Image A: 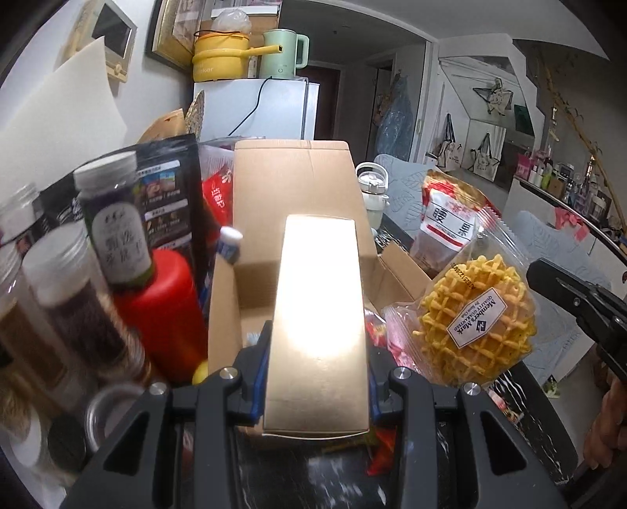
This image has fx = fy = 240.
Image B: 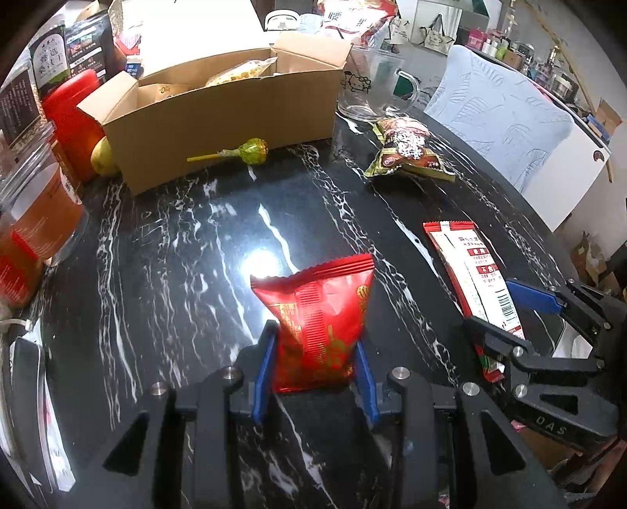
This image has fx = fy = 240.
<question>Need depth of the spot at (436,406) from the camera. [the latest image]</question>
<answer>6.4cm.</answer>
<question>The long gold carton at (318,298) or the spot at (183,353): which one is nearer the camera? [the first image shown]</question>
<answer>The long gold carton at (318,298).</answer>
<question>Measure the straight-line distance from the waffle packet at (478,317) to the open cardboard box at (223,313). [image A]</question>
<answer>23.2cm.</answer>
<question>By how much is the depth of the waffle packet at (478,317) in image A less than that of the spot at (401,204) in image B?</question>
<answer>7.7cm.</answer>
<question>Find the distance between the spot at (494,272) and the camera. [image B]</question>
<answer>15.7cm.</answer>
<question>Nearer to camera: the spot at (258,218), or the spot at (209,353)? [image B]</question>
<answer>The spot at (209,353).</answer>
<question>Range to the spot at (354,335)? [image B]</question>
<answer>9.7cm.</answer>
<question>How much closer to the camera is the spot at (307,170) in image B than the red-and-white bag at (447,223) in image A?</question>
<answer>17.8cm.</answer>
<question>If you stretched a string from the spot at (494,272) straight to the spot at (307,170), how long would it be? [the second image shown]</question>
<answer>19.4cm.</answer>
